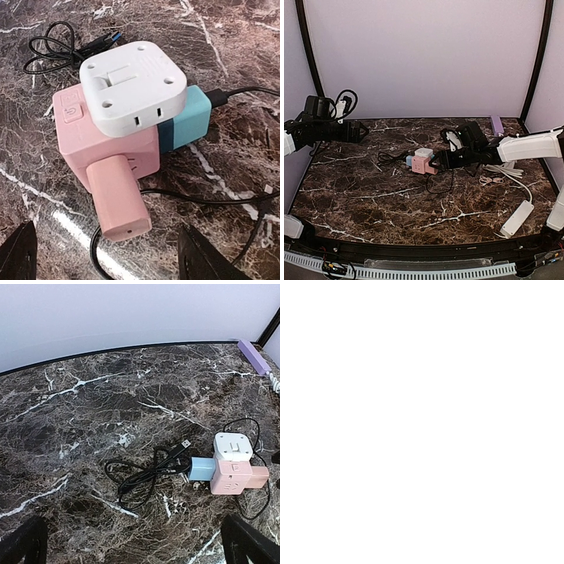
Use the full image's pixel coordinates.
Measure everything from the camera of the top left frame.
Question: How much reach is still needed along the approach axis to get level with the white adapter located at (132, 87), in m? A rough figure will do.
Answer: 0.05 meters

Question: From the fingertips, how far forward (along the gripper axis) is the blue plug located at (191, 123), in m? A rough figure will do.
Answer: 0.07 meters

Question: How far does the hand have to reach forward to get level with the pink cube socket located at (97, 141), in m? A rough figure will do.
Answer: 0.04 meters

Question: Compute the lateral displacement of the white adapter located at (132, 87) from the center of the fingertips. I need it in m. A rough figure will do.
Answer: right by 0.01 meters

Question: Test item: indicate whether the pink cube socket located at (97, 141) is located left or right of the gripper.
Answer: left

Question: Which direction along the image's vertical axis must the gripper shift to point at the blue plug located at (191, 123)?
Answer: up

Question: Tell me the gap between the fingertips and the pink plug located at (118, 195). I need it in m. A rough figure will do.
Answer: 0.03 meters

